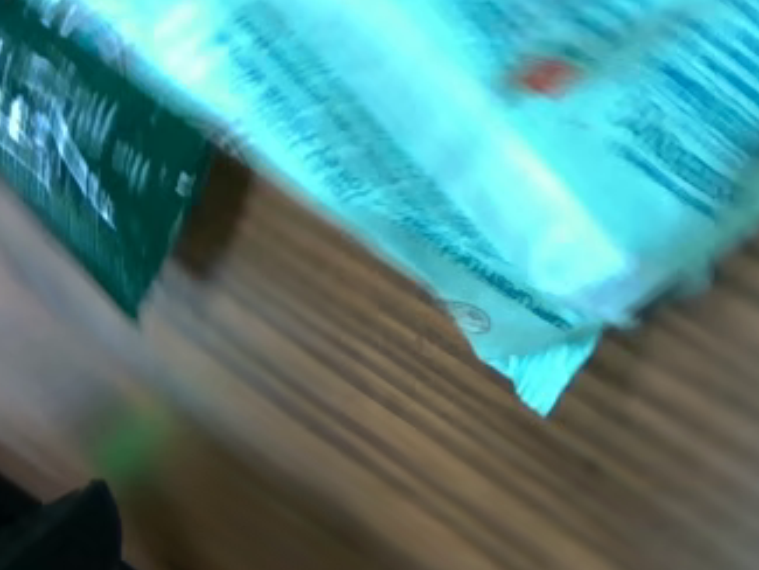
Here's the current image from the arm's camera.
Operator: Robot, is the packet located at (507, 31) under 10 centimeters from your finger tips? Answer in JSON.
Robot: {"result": true}
